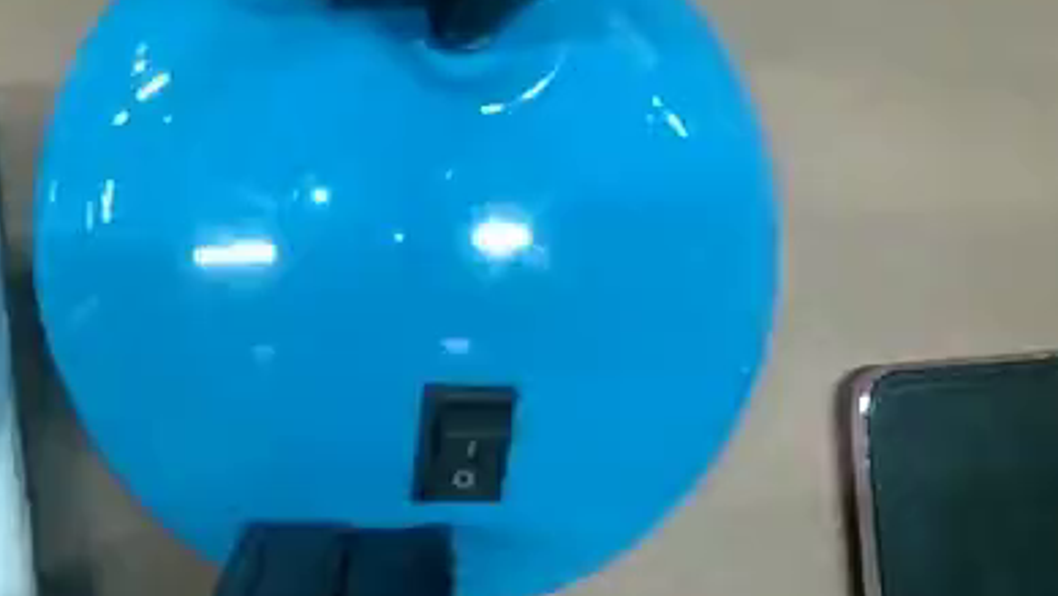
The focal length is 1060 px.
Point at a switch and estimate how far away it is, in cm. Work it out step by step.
Location: (466, 420)
Endpoints: (419, 438), (508, 448)
Size in pixels = sqrt((508 - 419)^2 + (448 - 438)^2) = 90 px
Actual size: about 1.4 cm
Depth = focal length * actual size / size in pixels = 1060 * 1.4 / 90 = 16.5 cm
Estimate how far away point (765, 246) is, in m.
0.204
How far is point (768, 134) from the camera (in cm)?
21.6
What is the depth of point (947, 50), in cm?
22.6
